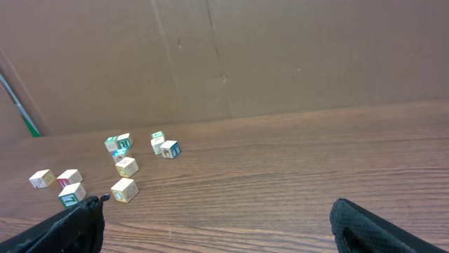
The z-distance from the camera to the white-faced cube at <170, 150> is 507 millimeters.
For alignment with the owl cube at <125, 190>, the direction of travel is left.
The owl cube at <125, 190> lies at roughly 401 millimeters from the camera.
Relative to the end effector, the white-faced cube at <170, 150> falls on the left.
